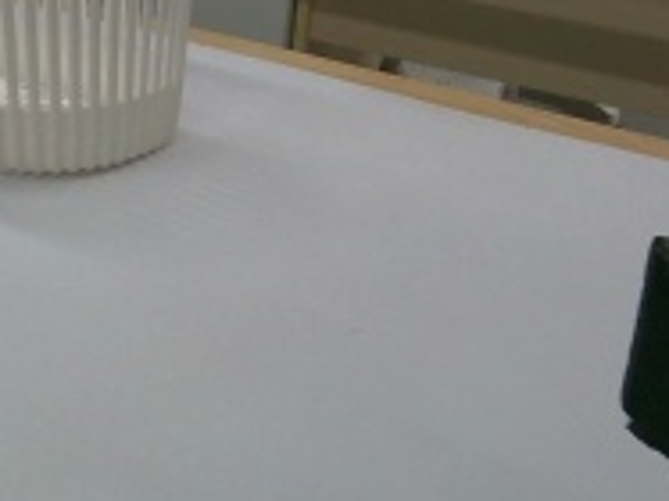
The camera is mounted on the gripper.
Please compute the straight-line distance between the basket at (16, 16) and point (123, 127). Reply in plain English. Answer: The distance separating the basket at (16, 16) and point (123, 127) is roughly 2.5 in.
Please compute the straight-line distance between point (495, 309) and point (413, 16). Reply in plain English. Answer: The distance separating point (495, 309) and point (413, 16) is roughly 50.5 in.
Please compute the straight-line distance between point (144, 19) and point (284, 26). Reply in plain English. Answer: The distance separating point (144, 19) and point (284, 26) is roughly 50.7 in.
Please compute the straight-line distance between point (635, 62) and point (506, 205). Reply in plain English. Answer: The distance separating point (635, 62) and point (506, 205) is roughly 45.3 in.
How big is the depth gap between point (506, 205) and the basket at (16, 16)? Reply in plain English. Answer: With the basket at (16, 16) set to zero depth, point (506, 205) sits at 3.1 in.
